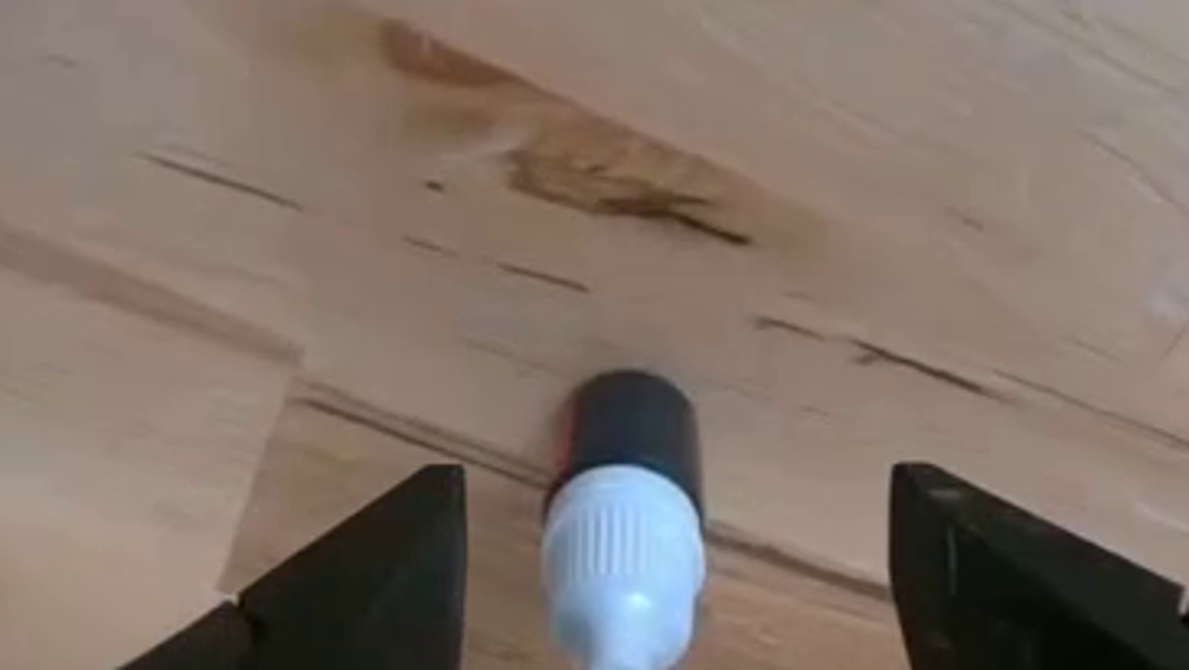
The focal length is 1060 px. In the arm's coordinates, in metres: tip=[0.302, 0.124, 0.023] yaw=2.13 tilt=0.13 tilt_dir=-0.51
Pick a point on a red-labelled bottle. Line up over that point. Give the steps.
Red-labelled bottle: at (622, 527)
Where the gripper would land: (692, 478)
Offset right in the picture ≈ -0.007 m
Offset up in the picture ≈ -0.002 m
Picture right, in the arm's axes = (cos(yaw), sin(yaw)) = (cos(2.13), sin(2.13)) = (-0.531, 0.848)
Picture up, in the arm's axes = (-sin(yaw), cos(yaw)) = (-0.848, -0.531)
Move = offset right × picture right + offset up × picture up = -0.007 × (-0.531, 0.848) + (-0.002) × (-0.848, -0.531) = (0.005, -0.005) m
New position = tip + move = (0.302, 0.124) + (0.005, -0.005) = (0.307, 0.119) m
Distance to move = √(0.005² + (-0.005)²) = 0.007 m
Lined up before the move (within 0.02 m)? 0.007 < 0.02, so yes
